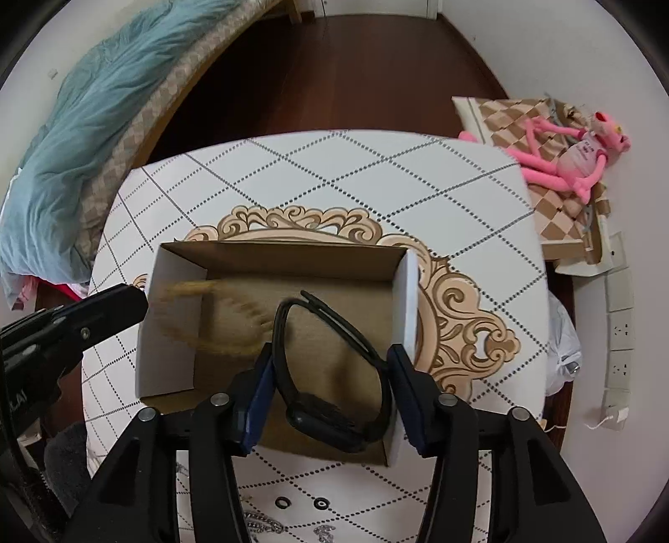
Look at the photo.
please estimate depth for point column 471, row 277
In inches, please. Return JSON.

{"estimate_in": 7.6}

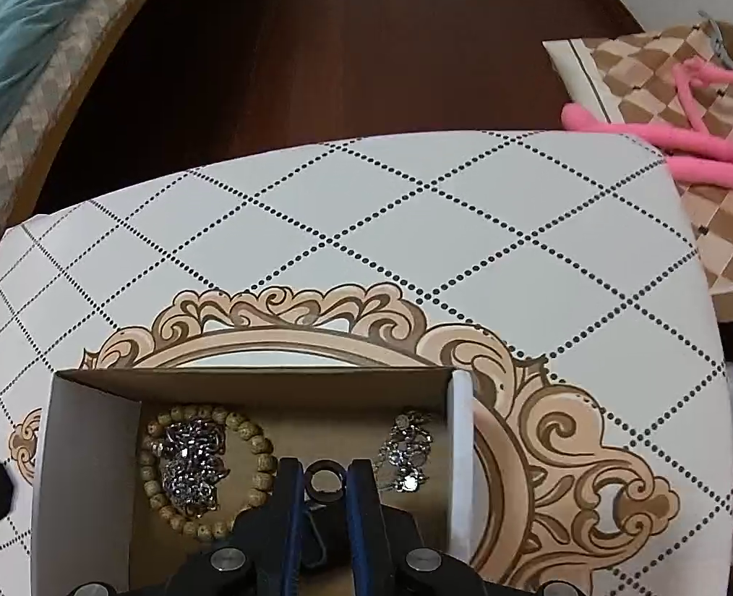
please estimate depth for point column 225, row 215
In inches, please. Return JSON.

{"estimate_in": 10.5}

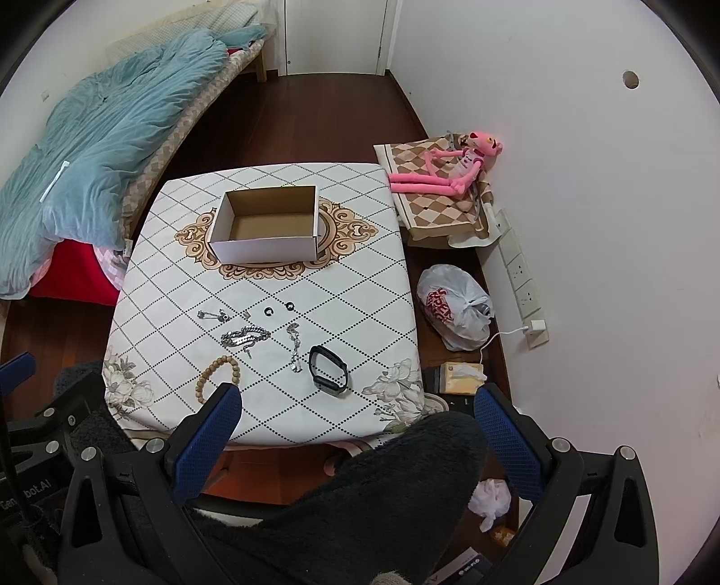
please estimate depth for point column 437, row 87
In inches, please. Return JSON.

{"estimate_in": 41.1}

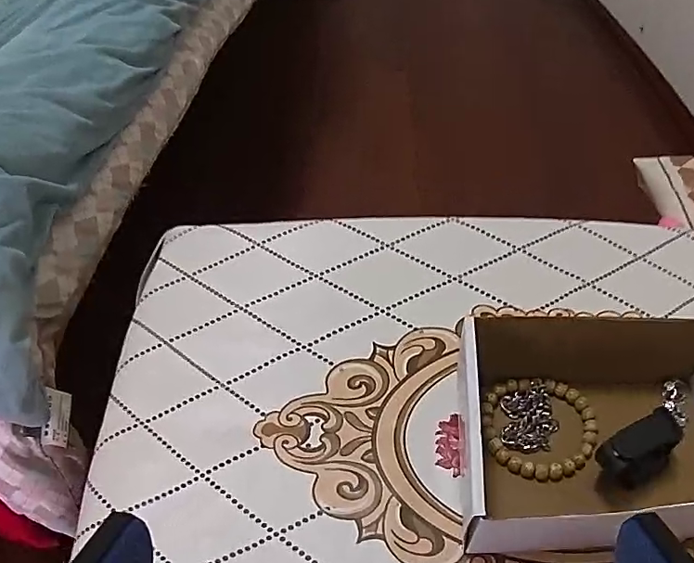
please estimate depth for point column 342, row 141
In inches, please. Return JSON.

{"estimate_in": 52.7}

